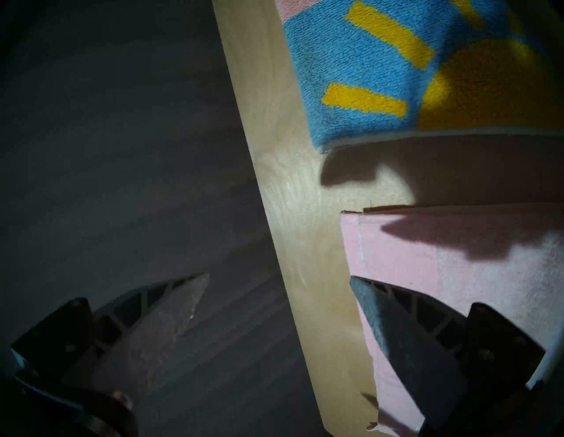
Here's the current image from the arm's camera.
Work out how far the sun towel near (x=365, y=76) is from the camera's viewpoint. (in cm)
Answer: 12.5 cm.
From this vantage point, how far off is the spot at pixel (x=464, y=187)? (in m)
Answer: 0.115 m.
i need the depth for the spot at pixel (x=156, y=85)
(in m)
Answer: 0.618 m.
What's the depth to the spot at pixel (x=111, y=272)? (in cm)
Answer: 60.1 cm.
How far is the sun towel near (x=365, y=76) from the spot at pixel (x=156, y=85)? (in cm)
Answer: 74.5 cm.
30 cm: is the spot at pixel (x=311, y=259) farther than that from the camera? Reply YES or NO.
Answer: NO.
